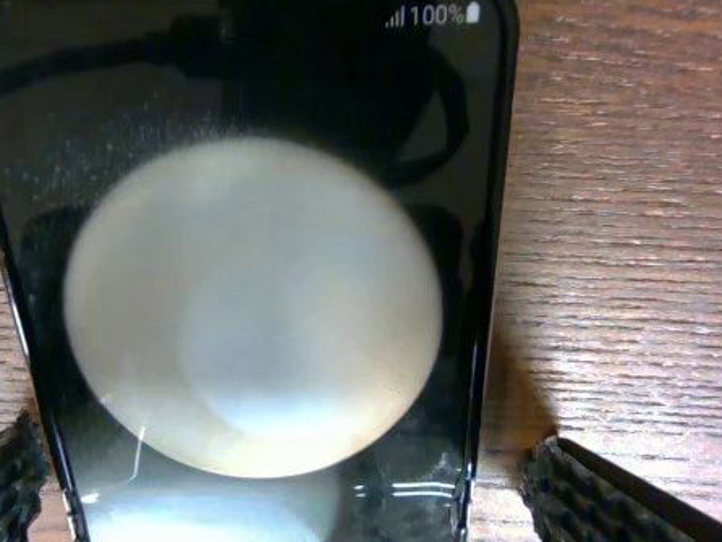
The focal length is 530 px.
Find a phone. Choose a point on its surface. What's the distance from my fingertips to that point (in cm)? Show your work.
Where the fingertips would meet: pixel (291, 462), depth ≈ 9.5 cm
Phone: pixel (110, 73), depth ≈ 7.1 cm
Ahead = object depth − fingertip depth = 7.1 − 9.5 = -2.4 cm
Right of the fingertips ≈ -2.4 cm
Down from the fingertips ≈ -6.1 cm
Straight-line distance = √(ahead² + right² + down²) = √((-2.4)² + (-2.4)² + (-6.1)²) = 7.0 cm
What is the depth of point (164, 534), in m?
0.097
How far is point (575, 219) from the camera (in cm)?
8.1
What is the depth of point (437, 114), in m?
0.073
